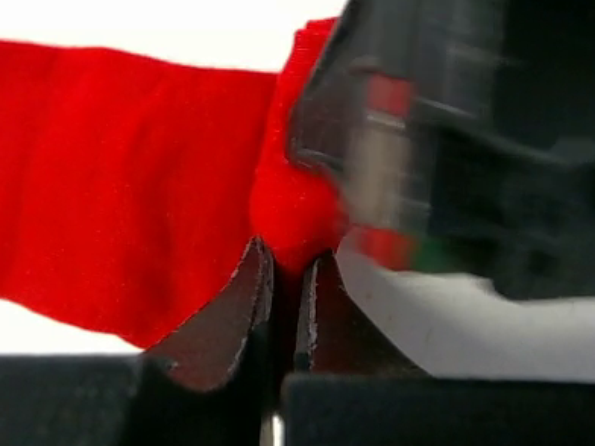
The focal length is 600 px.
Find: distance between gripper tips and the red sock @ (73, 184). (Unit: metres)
Approximately 0.077 metres.
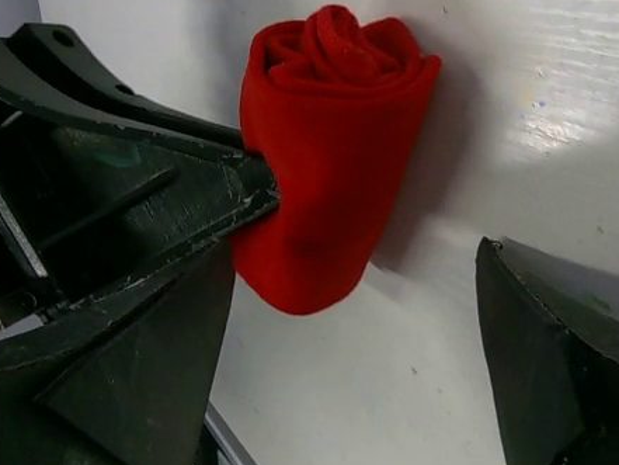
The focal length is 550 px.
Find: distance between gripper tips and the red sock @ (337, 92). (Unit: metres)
Approximately 0.044 metres.
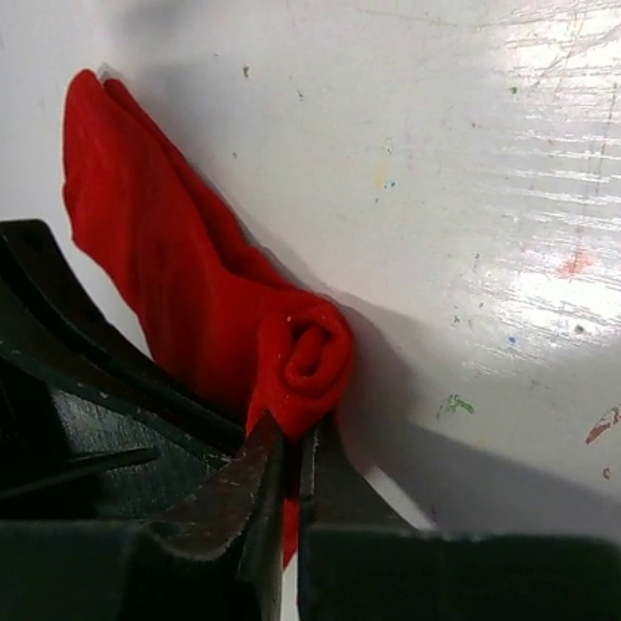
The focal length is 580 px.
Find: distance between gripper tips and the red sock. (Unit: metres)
Approximately 0.066 metres.
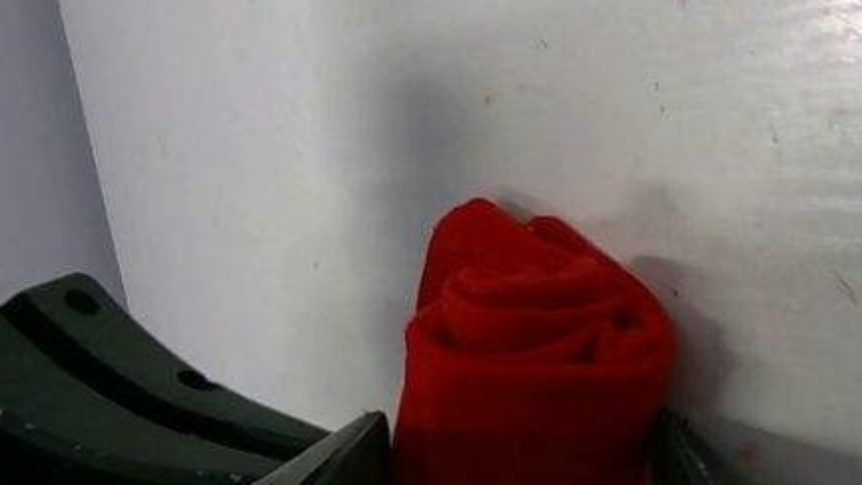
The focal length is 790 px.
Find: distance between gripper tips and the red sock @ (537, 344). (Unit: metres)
Approximately 0.024 metres.
